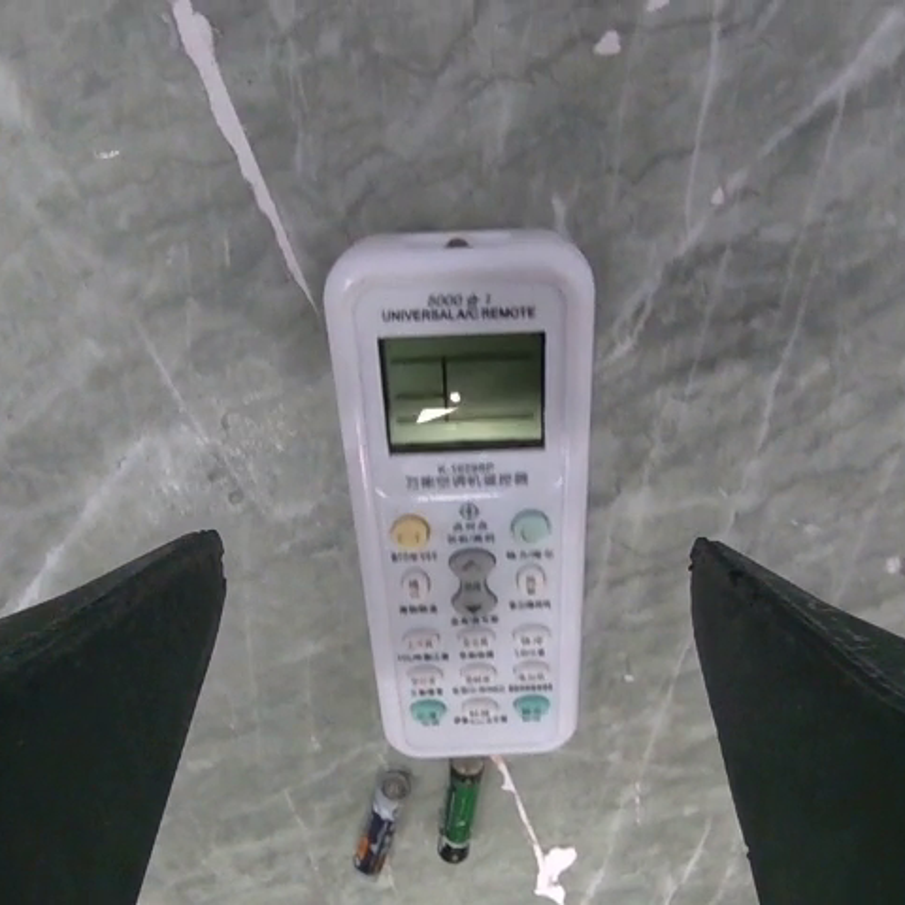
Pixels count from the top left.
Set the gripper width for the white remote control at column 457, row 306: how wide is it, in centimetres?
Roughly 4.8 cm
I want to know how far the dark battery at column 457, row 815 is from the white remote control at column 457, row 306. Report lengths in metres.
Roughly 0.162 m
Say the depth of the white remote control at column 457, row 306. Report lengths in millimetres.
Roughly 146 mm
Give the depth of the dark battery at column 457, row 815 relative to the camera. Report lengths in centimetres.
Roughly 23.9 cm
